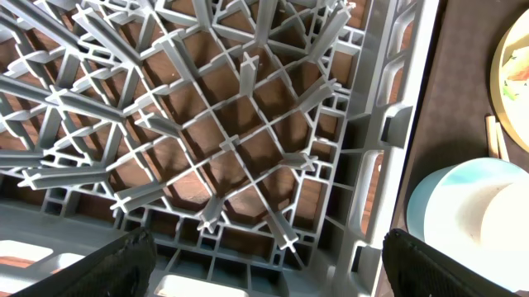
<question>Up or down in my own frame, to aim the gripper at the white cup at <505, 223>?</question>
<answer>down</answer>
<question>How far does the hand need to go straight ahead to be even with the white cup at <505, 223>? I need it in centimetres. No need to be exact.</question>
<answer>about 7 centimetres</answer>
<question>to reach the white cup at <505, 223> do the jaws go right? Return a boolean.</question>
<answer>true</answer>
